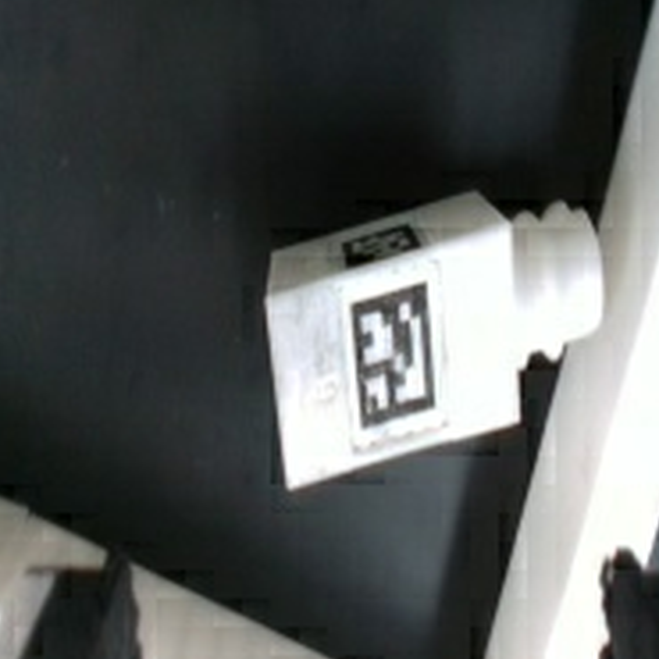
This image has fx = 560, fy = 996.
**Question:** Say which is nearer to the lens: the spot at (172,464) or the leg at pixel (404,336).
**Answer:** leg at pixel (404,336)

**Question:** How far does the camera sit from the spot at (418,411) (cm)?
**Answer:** 14.9

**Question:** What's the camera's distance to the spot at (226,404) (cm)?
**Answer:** 17.7

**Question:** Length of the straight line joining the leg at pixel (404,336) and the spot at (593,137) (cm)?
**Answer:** 7.2

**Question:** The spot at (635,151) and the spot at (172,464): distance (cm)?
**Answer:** 14.9

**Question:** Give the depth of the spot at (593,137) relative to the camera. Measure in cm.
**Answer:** 16.8

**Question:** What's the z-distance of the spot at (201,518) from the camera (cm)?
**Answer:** 18.3

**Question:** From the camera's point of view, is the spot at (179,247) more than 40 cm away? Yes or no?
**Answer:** no

